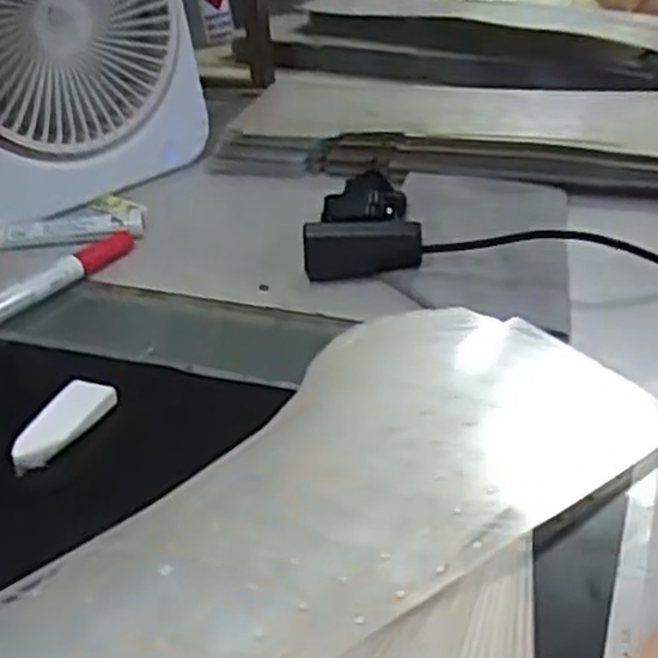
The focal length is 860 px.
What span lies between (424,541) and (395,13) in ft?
2.22

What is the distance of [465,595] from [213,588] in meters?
0.09

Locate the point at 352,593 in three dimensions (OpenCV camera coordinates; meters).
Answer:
(0.009, 0.096, 0.310)

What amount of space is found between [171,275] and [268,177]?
14.8 centimetres

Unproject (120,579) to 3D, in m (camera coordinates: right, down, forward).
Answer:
(-0.079, 0.095, 0.328)

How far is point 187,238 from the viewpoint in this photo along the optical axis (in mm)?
604

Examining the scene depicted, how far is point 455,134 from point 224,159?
17.7 centimetres

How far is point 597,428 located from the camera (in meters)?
0.39

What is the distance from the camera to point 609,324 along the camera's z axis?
469 mm

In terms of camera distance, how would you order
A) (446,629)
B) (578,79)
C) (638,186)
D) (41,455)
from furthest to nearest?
(578,79)
(638,186)
(41,455)
(446,629)

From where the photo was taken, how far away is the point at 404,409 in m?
0.40

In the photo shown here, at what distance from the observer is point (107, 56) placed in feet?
1.98

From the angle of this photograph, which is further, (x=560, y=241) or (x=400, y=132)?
(x=400, y=132)

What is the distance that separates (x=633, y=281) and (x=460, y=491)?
211 mm

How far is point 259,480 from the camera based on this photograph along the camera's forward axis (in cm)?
36.1

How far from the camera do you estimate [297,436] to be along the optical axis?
38.4cm

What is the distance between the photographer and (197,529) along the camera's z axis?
341mm

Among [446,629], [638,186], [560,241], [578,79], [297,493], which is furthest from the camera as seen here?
[578,79]

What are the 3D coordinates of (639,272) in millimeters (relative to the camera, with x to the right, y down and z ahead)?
(181, -33, 497)

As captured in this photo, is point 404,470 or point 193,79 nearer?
point 404,470

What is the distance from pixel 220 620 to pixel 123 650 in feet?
0.11

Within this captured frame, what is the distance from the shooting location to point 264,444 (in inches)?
15.11

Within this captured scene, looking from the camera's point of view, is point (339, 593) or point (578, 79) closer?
point (339, 593)
